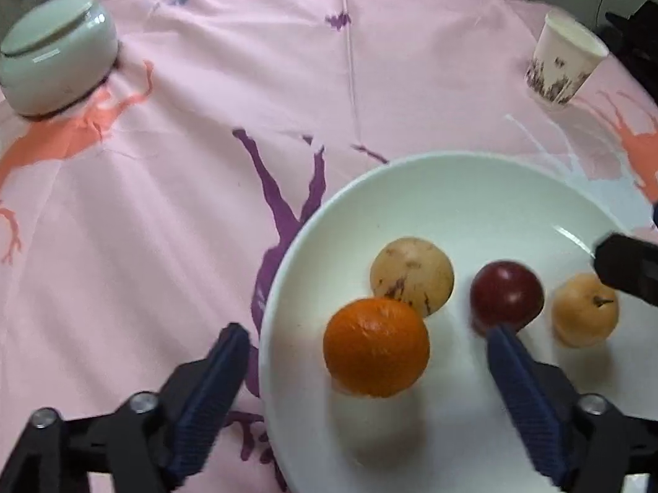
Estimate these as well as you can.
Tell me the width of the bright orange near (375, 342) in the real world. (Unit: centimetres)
4.4 centimeters
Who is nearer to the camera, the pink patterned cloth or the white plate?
the white plate
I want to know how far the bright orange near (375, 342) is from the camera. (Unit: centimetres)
14.5 centimeters
